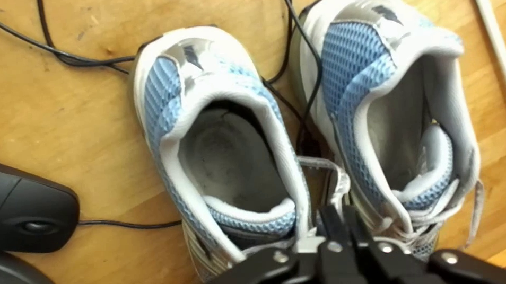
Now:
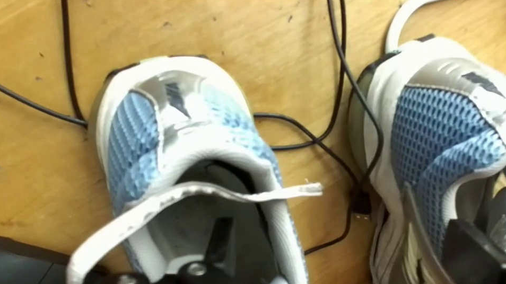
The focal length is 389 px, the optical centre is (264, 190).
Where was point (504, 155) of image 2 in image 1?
[393, 74]
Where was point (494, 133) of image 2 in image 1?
[388, 56]
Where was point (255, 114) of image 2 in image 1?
hidden
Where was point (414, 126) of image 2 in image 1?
[333, 58]
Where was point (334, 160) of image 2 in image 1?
[282, 103]
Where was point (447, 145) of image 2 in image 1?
[356, 72]
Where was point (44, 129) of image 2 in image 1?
[9, 58]
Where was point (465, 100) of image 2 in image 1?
[370, 29]
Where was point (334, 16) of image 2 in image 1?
out of view
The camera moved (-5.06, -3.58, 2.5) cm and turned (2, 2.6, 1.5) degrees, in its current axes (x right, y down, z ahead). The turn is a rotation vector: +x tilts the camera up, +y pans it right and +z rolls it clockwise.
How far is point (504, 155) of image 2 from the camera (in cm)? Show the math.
Match in image 1: (393, 74)
Lens distortion: small
Corrected for the turn = (393, 74) rotated by (-2, -2.6, -1.5) degrees = (370, 87)
Parallax in x = 370 - 504 = -134 px
Pixels from centre = 370 - 264 = 106 px
Depth = (focal length · move right - pixels from centre · move ahead) / parallax = (389 · (-5.06) - 106 · 2.5) / (-134) = (-1968.34 - 265) / (-134) = -2233.34 / (-134) = 16.7 cm
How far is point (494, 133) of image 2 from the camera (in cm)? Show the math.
Match in image 1: (388, 56)
Lens distortion: small
Corrected for the turn = (388, 56) rotated by (-2, -2.6, -1.5) degrees = (364, 70)
Parallax in x = 364 - 494 = -130 px
Pixels from centre = 364 - 264 = 100 px
Depth = (focal length · move right - pixels from centre · move ahead) / parallax = (389 · (-5.06) - 100 · 2.5) / (-130) = (-1968.34 - 250) / (-130) = -2218.34 / (-130) = 17.1 cm
